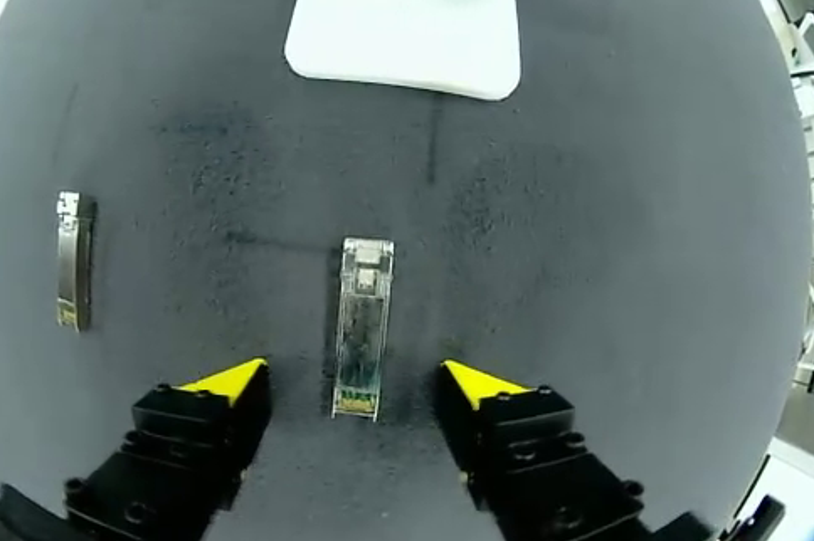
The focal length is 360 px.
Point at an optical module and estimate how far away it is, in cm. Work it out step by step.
Location: (360, 320)
Endpoints: (337, 327), (388, 330)
Apparent size = √((388 − 337)² + (330 − 327)²) = 51 px
Actual size ≈ 1.5 cm
Distance from the camera = focal length × actual size / apparent size = 360 × 1.5 / 51 = 10.6 cm
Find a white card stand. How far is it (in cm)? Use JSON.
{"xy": [401, 46], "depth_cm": 10.6}
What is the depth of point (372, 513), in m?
0.105
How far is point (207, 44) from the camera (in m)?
0.116
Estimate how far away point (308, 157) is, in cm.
11.2
